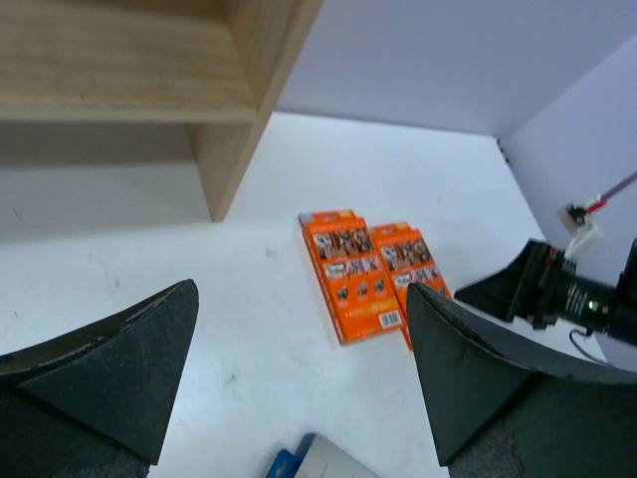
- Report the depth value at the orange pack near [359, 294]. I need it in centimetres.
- 54.0 cm
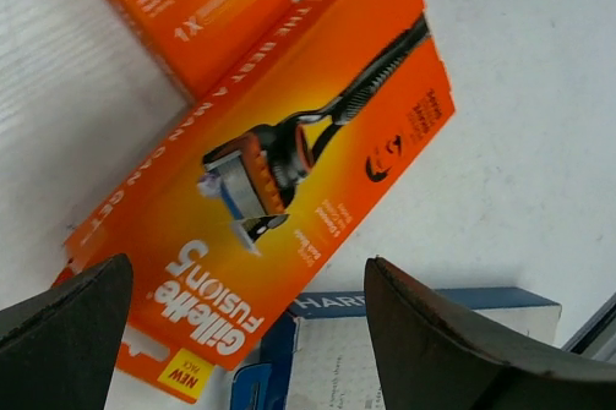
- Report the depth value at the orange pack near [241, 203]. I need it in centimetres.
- 19.4 cm
